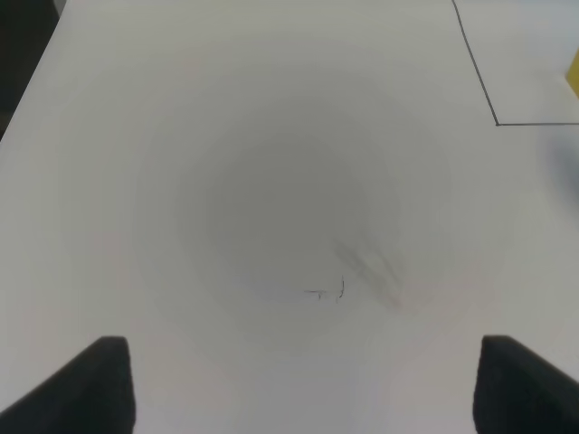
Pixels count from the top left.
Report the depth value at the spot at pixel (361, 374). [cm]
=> It's roughly 36.7 cm from the lens.
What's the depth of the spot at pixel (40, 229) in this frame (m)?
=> Around 0.445 m.
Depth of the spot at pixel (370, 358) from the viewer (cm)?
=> About 37.4 cm.
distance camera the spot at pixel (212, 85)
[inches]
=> Close to 21.7 in.
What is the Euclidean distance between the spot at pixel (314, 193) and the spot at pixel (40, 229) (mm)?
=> Best guess: 224 mm.
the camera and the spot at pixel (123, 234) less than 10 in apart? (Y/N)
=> N
